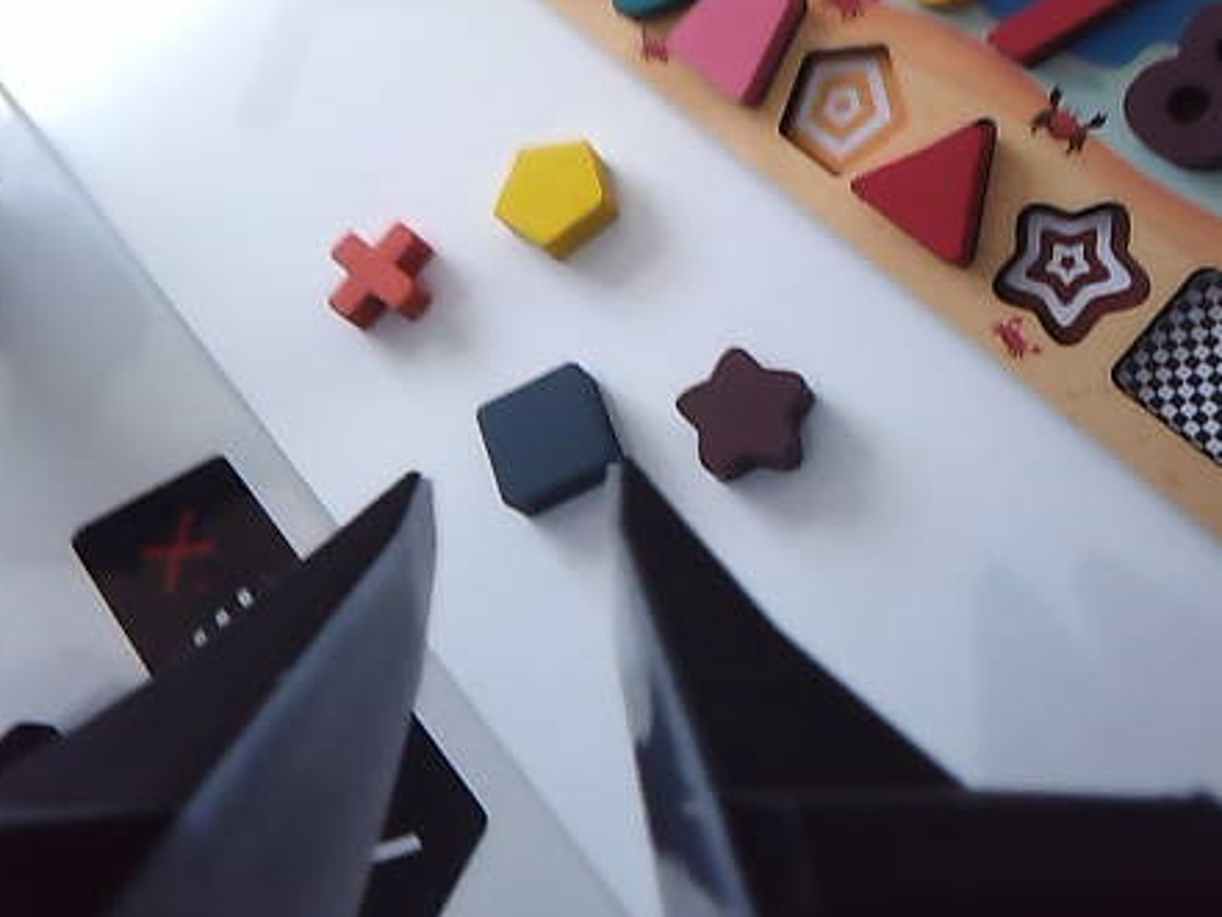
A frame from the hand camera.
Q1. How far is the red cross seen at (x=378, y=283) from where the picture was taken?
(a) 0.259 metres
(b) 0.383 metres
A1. b

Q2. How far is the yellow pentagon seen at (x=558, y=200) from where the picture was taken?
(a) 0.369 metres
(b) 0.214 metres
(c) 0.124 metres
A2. a

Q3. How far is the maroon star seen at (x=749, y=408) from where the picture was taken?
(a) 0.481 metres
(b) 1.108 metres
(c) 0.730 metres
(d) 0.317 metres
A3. d

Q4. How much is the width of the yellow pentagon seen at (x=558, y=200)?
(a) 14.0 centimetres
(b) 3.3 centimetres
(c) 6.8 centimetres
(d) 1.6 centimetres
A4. b

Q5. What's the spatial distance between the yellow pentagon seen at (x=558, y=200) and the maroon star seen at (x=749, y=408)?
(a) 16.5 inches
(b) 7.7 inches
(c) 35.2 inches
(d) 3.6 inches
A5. d

